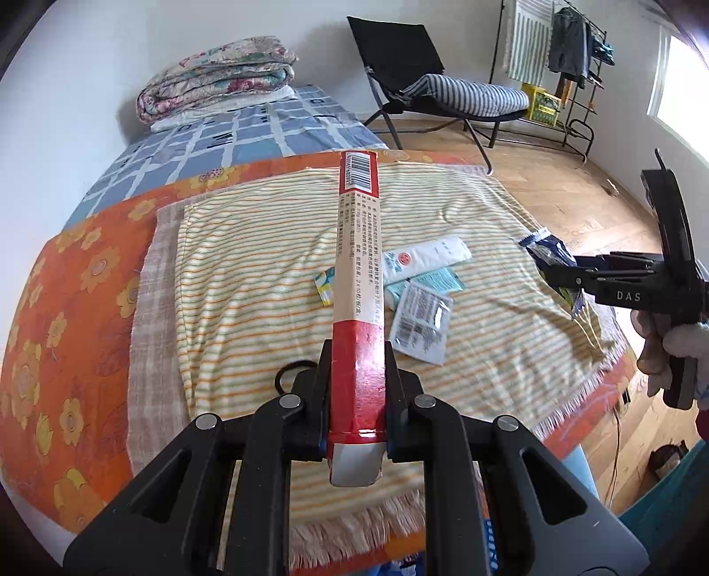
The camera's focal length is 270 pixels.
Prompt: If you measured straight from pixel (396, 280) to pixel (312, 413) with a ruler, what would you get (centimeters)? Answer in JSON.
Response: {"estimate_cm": 23.0}

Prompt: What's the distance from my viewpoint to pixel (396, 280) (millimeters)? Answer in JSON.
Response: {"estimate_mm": 291}

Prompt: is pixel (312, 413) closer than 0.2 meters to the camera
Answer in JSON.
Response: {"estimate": true}

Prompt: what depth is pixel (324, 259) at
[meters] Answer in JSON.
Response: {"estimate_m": 0.313}

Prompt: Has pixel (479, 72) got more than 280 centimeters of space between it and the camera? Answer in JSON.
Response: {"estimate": false}

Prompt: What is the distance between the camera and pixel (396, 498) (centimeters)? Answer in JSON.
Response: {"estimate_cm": 16.4}

